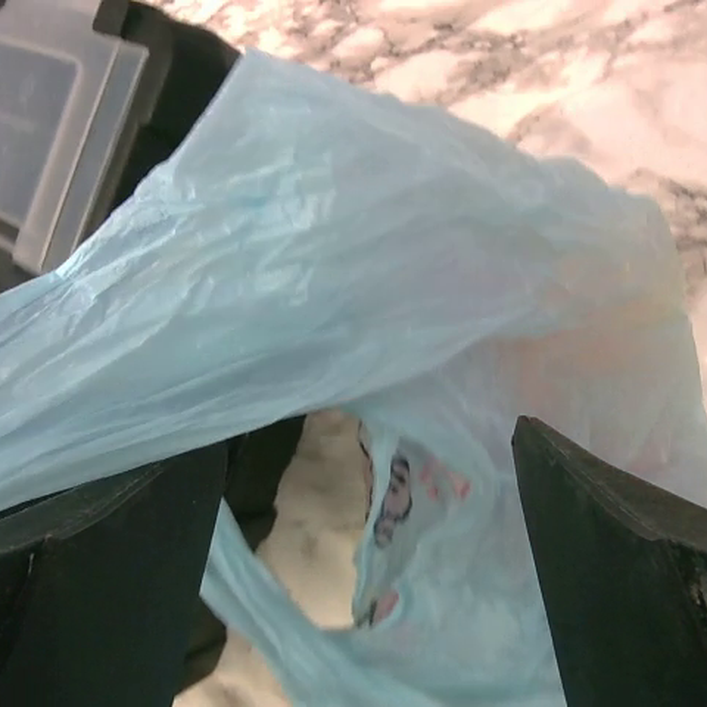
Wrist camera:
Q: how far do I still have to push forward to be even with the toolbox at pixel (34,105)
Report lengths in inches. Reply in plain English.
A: The remaining forward travel before the fingers are even with the toolbox at pixel (34,105) is 6.6 in.
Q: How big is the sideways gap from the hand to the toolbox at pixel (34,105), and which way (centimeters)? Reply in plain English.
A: The lateral shift required before the jaws line up with the toolbox at pixel (34,105) is 15.1 cm to the left.
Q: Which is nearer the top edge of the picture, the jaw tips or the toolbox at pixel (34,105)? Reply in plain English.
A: The toolbox at pixel (34,105) is closer to the top edge than the jaw tips.
